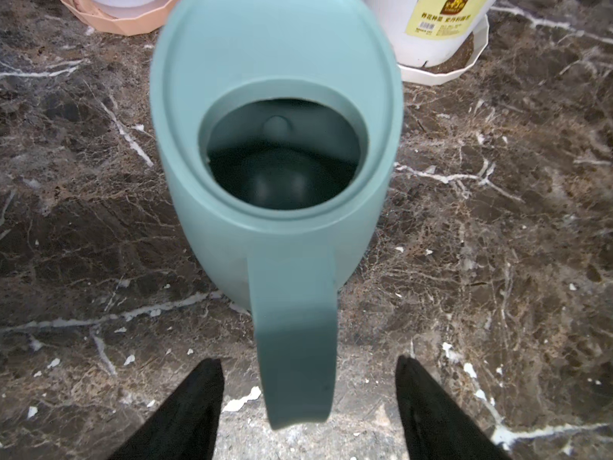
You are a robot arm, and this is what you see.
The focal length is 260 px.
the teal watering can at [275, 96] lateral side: Left
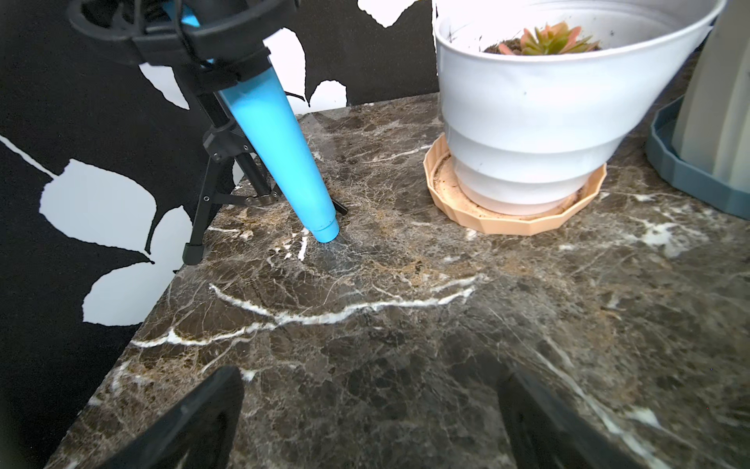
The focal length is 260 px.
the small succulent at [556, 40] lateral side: Right
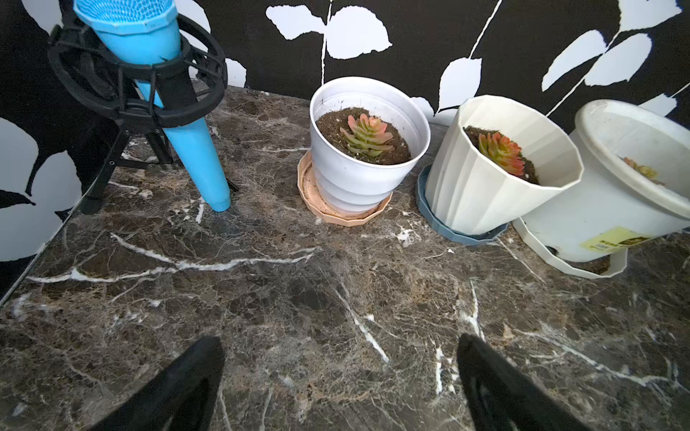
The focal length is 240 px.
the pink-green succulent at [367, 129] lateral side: Right
